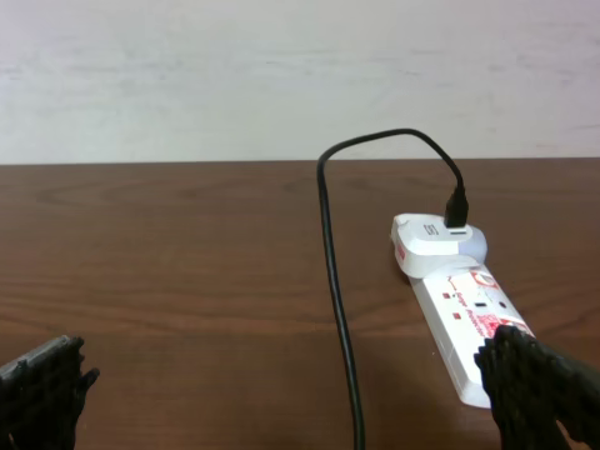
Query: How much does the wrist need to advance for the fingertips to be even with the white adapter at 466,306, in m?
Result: Approximately 0.179 metres.
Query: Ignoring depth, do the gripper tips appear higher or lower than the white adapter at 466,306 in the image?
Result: The gripper tips are lower in the image.
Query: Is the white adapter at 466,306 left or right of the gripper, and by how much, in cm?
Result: Roughly 14.5 centimetres right.
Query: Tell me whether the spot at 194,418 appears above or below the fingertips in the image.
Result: In the image, the spot at 194,418 is below the fingertips.
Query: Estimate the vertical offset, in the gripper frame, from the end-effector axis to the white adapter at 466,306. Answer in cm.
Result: Move the gripper 11.2 centimetres down.
